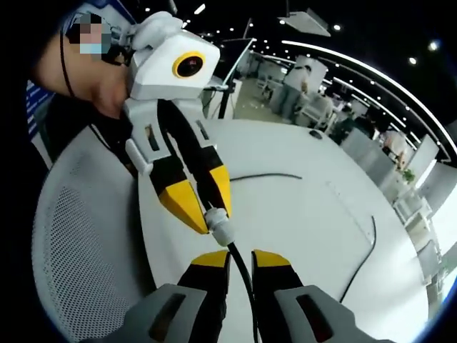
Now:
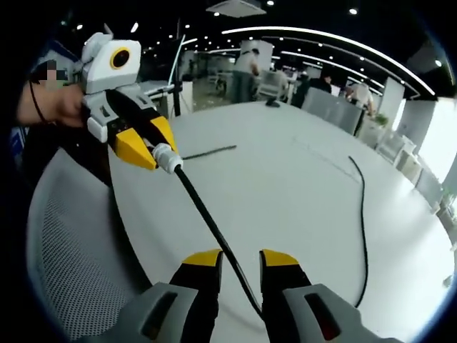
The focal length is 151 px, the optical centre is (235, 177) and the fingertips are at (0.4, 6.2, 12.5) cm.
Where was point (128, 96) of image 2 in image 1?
[186, 118]
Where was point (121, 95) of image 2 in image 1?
[177, 113]
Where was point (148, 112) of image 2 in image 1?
[209, 155]
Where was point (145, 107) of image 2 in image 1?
[205, 145]
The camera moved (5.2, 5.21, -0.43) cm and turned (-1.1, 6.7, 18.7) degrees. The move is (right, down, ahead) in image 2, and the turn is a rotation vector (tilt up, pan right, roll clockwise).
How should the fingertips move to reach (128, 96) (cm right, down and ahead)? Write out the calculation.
Same point in image 1: (186, 118)
Lens distortion: too large to triangulate
Estimated depth ~ 13.6 cm
Right of the camera ~ -13.6 cm
Down from the camera ~ -10.3 cm
Offset = (right, down, depth) - fingertips = (-13.6, -10.3, 13.6) - (0.4, 6.2, 12.5) = (-14.0, -16.5, 1.1) cm
Would the fingertips close on that exact spot? no
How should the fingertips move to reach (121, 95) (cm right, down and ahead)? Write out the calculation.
Same point in image 1: (177, 113)
Lens distortion: too large to triangulate
Estimated depth ~ 13.3 cm
Right of the camera ~ -14.9 cm
Down from the camera ~ -10.7 cm
Offset = (right, down, depth) - fingertips = (-14.9, -10.7, 13.3) - (0.4, 6.2, 12.5) = (-15.3, -16.9, 0.8) cm
Would the fingertips close on that exact spot? no
